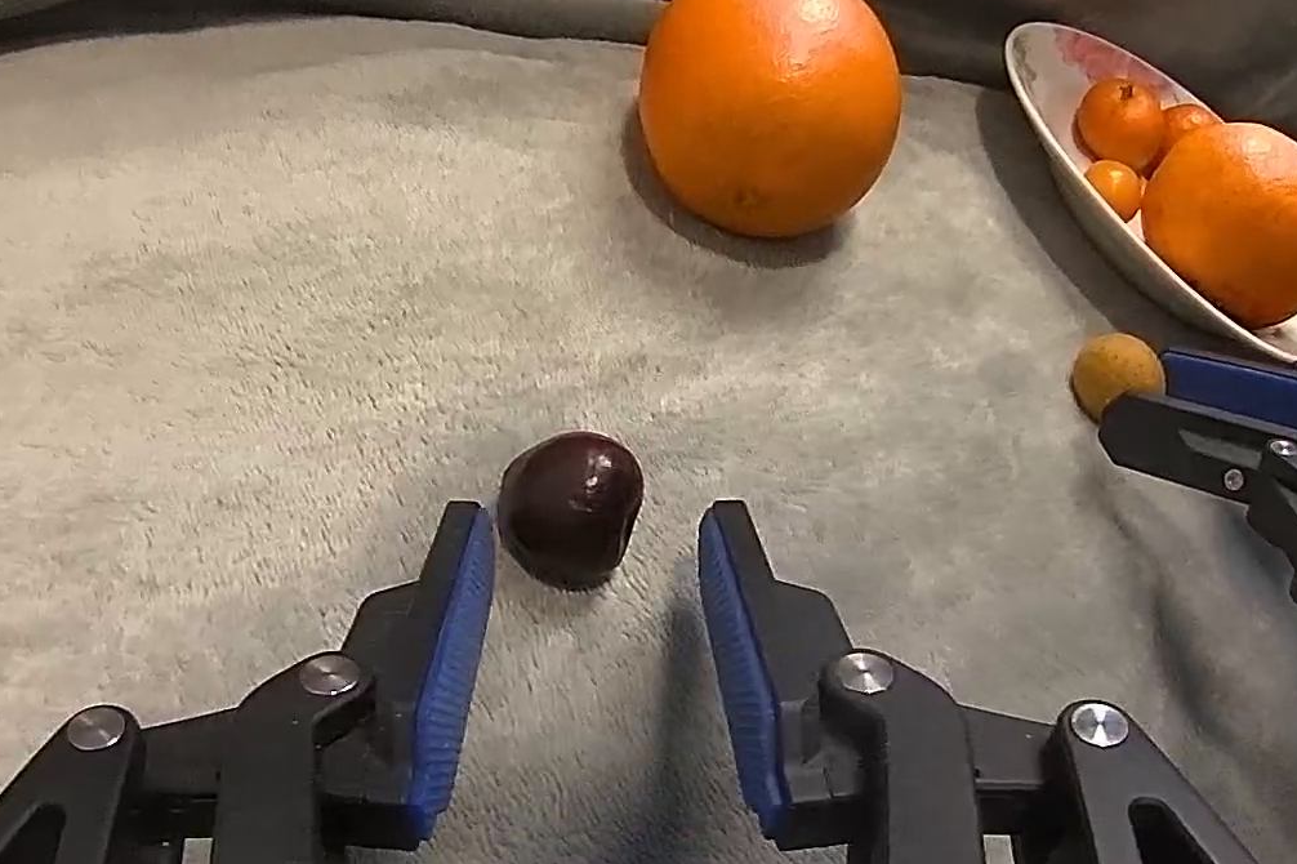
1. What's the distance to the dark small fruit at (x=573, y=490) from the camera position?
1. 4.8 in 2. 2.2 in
1. 4.8 in
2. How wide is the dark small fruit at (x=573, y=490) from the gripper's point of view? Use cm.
2.2 cm
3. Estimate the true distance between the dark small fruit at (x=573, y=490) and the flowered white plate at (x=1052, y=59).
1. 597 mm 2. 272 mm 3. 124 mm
2. 272 mm
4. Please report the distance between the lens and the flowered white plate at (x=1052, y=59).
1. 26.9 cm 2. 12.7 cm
1. 26.9 cm
